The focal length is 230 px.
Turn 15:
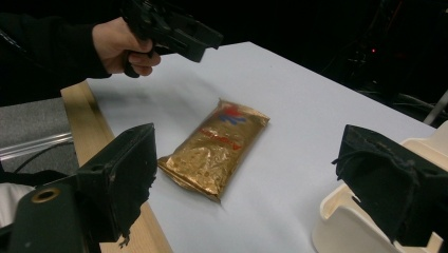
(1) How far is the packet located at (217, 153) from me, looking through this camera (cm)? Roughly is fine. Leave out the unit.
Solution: 30
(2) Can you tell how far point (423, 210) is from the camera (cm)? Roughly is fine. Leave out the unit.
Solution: 6
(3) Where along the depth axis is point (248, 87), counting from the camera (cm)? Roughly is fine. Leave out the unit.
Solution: 50
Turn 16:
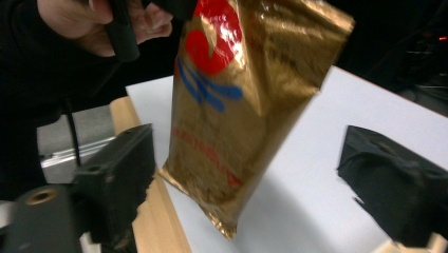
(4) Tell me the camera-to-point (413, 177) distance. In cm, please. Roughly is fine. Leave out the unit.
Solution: 6
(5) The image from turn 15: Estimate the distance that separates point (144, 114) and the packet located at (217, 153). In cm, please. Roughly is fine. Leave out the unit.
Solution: 17
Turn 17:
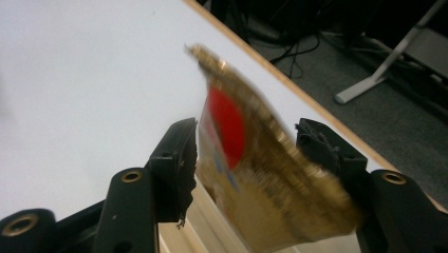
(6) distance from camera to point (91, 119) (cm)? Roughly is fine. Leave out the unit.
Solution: 29
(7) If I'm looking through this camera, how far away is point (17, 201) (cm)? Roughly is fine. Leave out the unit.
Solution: 22
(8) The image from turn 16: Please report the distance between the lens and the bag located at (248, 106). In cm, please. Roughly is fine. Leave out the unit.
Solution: 10
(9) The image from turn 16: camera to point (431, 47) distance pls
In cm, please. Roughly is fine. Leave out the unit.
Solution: 152
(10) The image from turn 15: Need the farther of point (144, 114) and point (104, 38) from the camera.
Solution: point (144, 114)
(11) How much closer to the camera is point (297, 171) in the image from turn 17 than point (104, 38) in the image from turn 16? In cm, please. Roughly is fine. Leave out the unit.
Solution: 15
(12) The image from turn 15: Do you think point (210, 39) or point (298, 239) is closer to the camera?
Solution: point (298, 239)
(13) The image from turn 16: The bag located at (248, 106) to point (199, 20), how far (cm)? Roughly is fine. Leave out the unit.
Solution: 5
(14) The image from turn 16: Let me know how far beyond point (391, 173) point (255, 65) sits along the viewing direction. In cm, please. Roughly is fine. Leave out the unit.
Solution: 3
